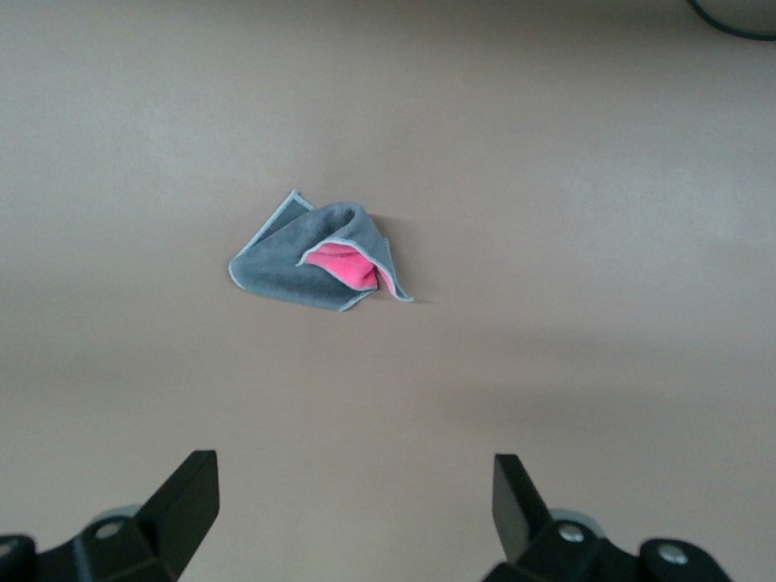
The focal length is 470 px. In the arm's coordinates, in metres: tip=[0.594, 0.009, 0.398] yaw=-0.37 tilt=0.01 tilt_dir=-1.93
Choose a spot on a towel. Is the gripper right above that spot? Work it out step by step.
Towel: at (317, 257)
Where the gripper would land: (378, 302)
Error right in the image ≈ -0.066 m
Error up in the image ≈ 0.056 m
Image right, in the arm's axes = (cos(yaw), sin(yaw)) = (cos(-0.37), sin(-0.37)) = (0.932, -0.362)
Image up, in the arm's axes = (-sin(yaw), cos(yaw)) = (0.362, 0.932)
Move = error right · image right + error up · image up = -0.066 · (0.932, -0.362) + 0.056 · (0.362, 0.932) = (-0.041, 0.076) m
Target = tip + move = (0.594, 0.009) + (-0.041, 0.076) = (0.553, 0.085) m
Distance to move = √((-0.041)² + 0.076²) = 0.086 m
Lined up (within 0.02 m)? 0.086 ≥ 0.02, so no
